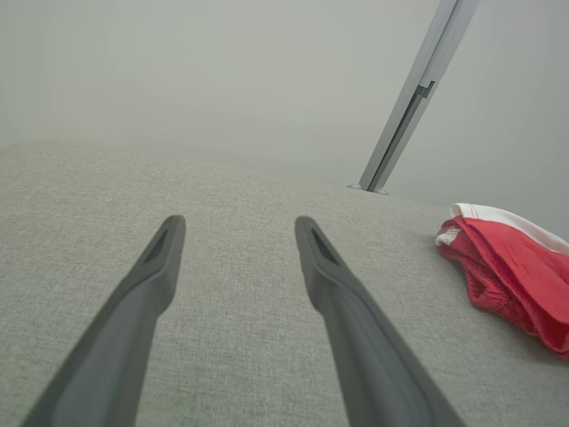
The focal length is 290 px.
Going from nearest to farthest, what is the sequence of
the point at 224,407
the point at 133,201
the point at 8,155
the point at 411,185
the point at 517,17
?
the point at 224,407, the point at 133,201, the point at 8,155, the point at 517,17, the point at 411,185

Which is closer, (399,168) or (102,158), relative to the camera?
(102,158)

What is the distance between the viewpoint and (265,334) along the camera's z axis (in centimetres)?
19.5

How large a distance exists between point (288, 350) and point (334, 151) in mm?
577

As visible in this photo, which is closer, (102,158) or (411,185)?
(102,158)

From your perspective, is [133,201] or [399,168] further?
[399,168]

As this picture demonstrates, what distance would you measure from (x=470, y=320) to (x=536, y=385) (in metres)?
0.056

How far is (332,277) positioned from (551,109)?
842 millimetres

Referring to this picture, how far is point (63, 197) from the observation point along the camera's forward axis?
25.5 cm

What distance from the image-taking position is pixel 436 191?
2.549 feet

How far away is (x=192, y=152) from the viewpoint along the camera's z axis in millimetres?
693

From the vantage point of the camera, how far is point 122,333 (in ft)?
0.196

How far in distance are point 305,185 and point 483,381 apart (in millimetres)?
267

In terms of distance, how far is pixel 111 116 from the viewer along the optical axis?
63.7cm

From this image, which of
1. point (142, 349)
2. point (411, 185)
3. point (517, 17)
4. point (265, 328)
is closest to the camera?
point (142, 349)

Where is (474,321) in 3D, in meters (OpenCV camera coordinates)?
(0.154, 0.088, 0.255)

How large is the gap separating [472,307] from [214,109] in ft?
1.913

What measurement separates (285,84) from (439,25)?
1.007 ft

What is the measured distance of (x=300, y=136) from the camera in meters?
0.681

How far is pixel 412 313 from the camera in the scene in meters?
0.244

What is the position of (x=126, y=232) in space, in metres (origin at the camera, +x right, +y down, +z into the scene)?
(-0.136, 0.017, 0.236)

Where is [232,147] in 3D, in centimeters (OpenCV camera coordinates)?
(-12.8, -16.2, 69.2)

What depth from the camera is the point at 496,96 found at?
64.5cm
